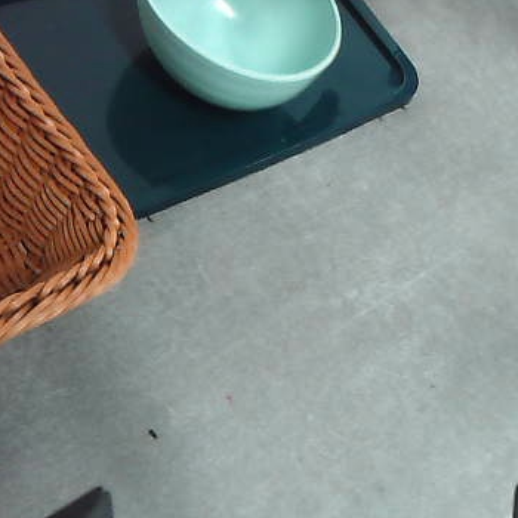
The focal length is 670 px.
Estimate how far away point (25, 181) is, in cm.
31.5
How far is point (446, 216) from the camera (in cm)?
45.9
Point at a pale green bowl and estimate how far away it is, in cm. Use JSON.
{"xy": [243, 45], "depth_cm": 43.8}
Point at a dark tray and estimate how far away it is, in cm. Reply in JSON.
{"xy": [167, 147], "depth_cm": 39.4}
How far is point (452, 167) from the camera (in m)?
0.480
